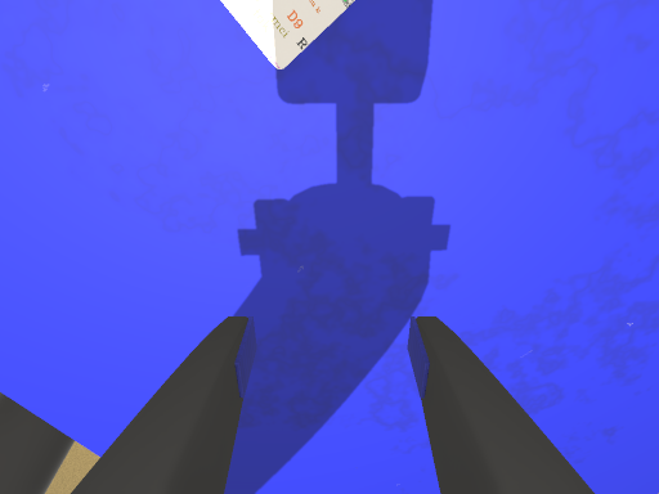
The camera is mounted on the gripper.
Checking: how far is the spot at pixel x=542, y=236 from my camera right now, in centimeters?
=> 20.9 centimeters
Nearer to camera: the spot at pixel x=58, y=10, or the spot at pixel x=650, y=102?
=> The spot at pixel x=58, y=10
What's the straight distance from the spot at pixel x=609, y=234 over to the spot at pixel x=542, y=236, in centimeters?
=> 3.9 centimeters
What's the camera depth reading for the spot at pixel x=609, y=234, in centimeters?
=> 21.1 centimeters
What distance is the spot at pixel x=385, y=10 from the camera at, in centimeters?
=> 15.3 centimeters
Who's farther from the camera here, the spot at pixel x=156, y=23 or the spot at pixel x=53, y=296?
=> The spot at pixel x=53, y=296
